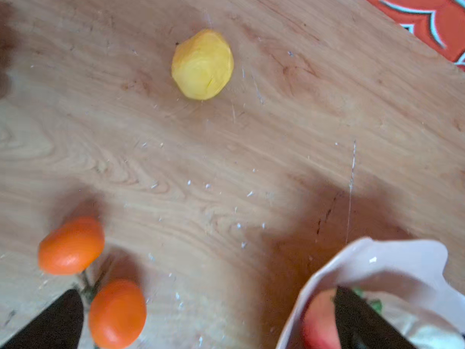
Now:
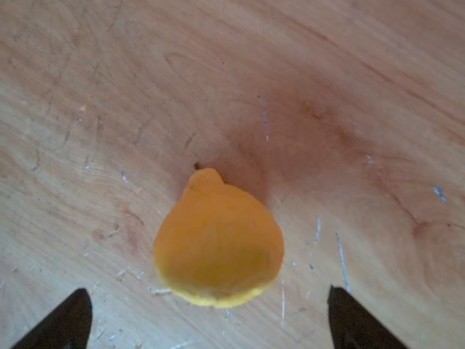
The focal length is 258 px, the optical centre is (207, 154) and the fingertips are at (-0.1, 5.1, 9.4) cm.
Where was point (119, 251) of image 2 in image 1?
[139, 94]
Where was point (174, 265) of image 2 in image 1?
[185, 73]
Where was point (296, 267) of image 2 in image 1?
[236, 92]
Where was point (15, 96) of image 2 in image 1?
[47, 2]
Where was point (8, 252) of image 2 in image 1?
[60, 104]
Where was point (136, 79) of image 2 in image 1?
out of view
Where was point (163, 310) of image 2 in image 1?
[171, 124]
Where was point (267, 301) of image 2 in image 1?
[225, 110]
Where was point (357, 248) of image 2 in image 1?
[261, 81]
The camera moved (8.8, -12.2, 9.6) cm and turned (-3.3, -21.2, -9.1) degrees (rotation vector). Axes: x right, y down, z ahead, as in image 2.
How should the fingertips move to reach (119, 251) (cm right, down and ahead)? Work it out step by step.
Match in image 1: (139, 94)
Lens distortion: small
With the camera's turn undone = (139, 94) rotated by (3.3, 21.2, 9.1) degrees = (247, 77)
Shift in y = 77 - 251 = -174 px
Pixels from centre = 77 - 154 = -77 px
Depth = (focal length × move down - pixels from centre × move ahead) / shift = (258 × (-12.2) - (-77) × 9.6) / (-174) = (-3147.6 - (-739.2)) / (-174) = -2408.4 / (-174) = 13.8 cm
Right of the camera ≈ -4.8 cm
Down from the camera ≈ 4.9 cm
Offset = (right, down, depth) - fingertips = (-4.8, 4.9, 13.8) - (-0.1, 5.1, 9.4) = (-4.7, -0.2, 4.4) cm
Would closing now pinch that exact spot? no
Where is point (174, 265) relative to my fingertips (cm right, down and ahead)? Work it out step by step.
Match in image 1: (185, 73)
Lens distortion: small
With the camera's turn undone = (185, 73) rotated by (3.3, 21.2, 9.1) degrees = (298, 57)
Shift in y = 57 - 265 = -208 px
Pixels from centre = 57 - 154 = -97 px
Depth = (focal length × move down - pixels from centre × move ahead) / shift = (258 × (-12.2) - (-97) × 9.6) / (-208) = (-3147.6 - (-931.2)) / (-208) = -2216.4 / (-208) = 10.7 cm
Right of the camera ≈ -1.4 cm
Down from the camera ≈ 4.3 cm
Offset = (right, down, depth) - fingertips = (-1.4, 4.3, 10.7) - (-0.1, 5.1, 9.4) = (-1.3, -0.8, 1.3) cm
Would closing now pinch that exact spot? no
